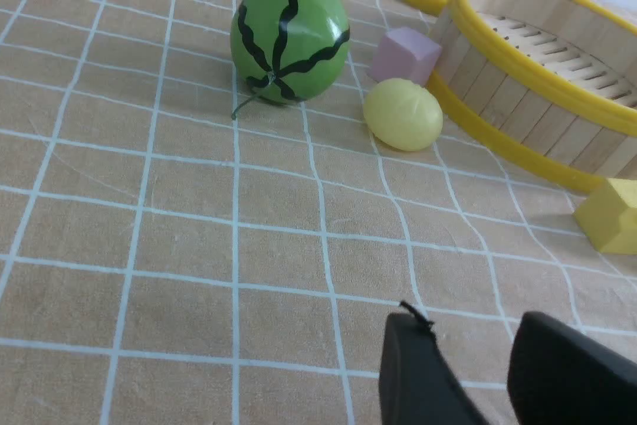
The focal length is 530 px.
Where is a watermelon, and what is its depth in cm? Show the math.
Location: (289, 33)
Edges: (231, 51), (347, 51)
Apparent span = 347 - 231 = 116 px
Real span ≈ 7.1 cm
Distance = focal length * real span / apparent span = 530 * 7.1 / 116 = 32.4 cm
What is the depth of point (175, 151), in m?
0.293
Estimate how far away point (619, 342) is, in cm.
28.8
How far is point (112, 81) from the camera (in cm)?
32.0
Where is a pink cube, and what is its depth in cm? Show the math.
Location: (407, 52)
Edges: (378, 47), (430, 72)
Apparent span = sqrt((430 - 378)^2 + (72 - 47)^2) = 58 px
Real span ≈ 4.5 cm
Distance = focal length * real span / apparent span = 530 * 4.5 / 58 = 41.1 cm
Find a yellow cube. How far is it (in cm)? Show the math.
Location: (606, 211)
Edges: (605, 182), (605, 252)
Apparent span = 252 - 182 = 70 px
Real span ≈ 4.5 cm
Distance = focal length * real span / apparent span = 530 * 4.5 / 70 = 34.1 cm
